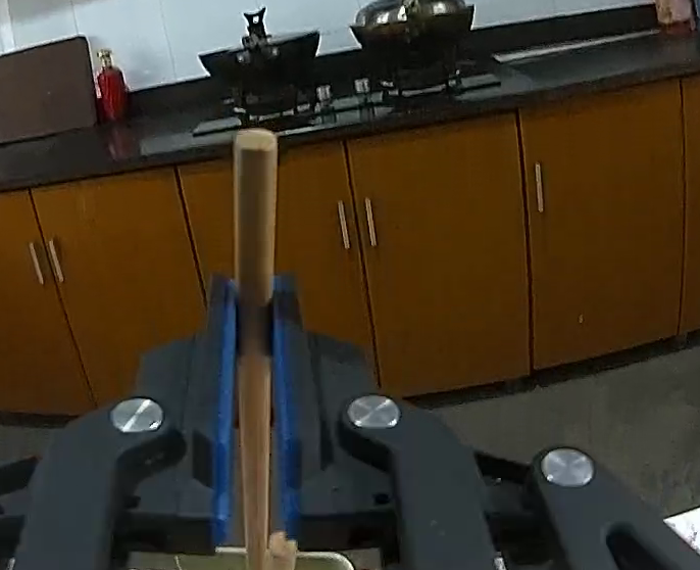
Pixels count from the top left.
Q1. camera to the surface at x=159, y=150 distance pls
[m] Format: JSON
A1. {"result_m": 1.33}

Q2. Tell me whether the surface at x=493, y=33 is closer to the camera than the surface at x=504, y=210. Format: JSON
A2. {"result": false}

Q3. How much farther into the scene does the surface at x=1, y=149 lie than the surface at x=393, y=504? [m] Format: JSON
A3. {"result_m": 1.67}

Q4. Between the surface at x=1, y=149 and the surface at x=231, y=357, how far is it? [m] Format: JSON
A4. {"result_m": 2.01}

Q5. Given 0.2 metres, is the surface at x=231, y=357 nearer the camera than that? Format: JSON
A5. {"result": true}

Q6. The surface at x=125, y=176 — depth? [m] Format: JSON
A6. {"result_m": 1.34}

